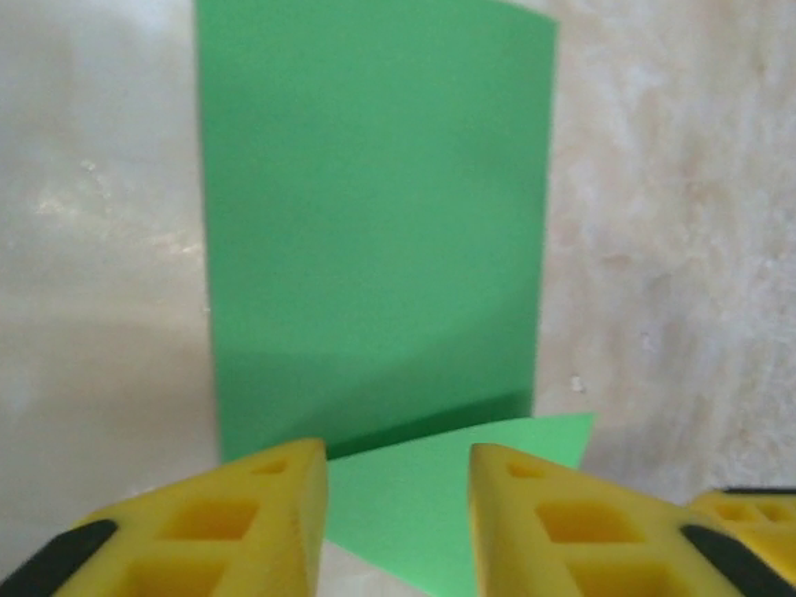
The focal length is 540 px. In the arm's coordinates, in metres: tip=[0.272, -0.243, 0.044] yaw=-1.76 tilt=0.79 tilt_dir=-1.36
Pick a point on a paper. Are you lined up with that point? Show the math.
Paper: pixel (376, 212)
Spot straight below the gripper: (300, 411)
Gap right in the image ≈ 0.021 m
Gap up in the image ≈ 0.042 m
Image right, in the arm's axes = (cos(yaw), sin(yaw)) = (cos(-1.76), sin(-1.76)) = (-0.188, -0.982)
Image up, in the arm's axes = (-sin(yaw), cos(yaw)) = (0.982, -0.188)
Move = gap right * image right + gap up * image up = 0.021 * (-0.188, -0.982) + 0.042 * (0.982, -0.188) = (0.037, -0.029) m
New position = tip + move = (0.272, -0.243) + (0.037, -0.029) = (0.309, -0.272) m
Distance to move = sqrt(0.037^2 + (-0.029)^2) = 0.047 m
Lined up (within 0.02 m)? 0.047 >= 0.02, so no
